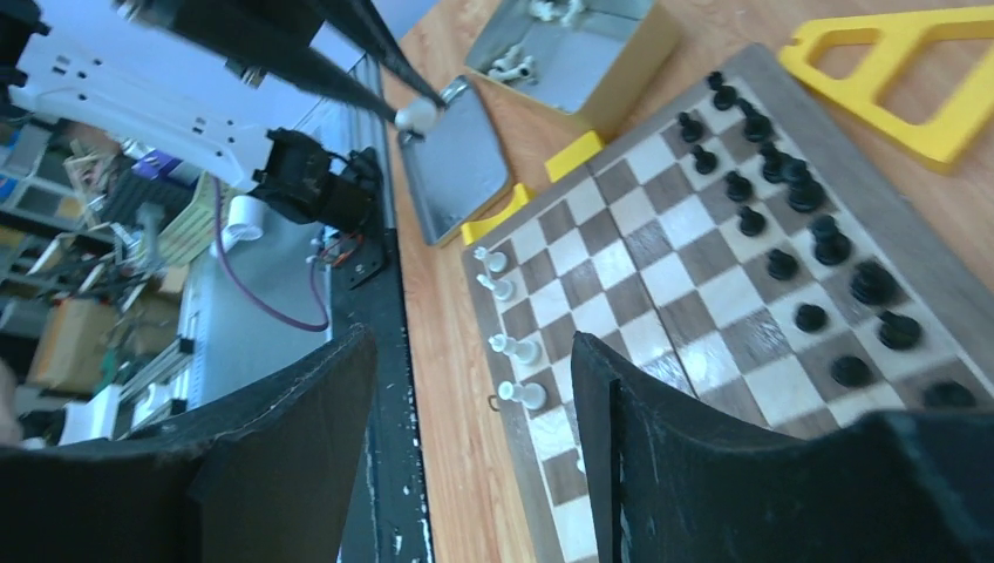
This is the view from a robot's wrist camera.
Question: lateral offset of the yellow block @ <937, 140> from the gripper fingers? Round it.
Answer: 25 cm to the right.

Question: lateral offset of the board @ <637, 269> from the gripper fingers? Round it.
Answer: 11 cm to the right.

Question: lateral offset of the white pawn @ <529, 395> from the gripper fingers? Round it.
Answer: 3 cm to the right.

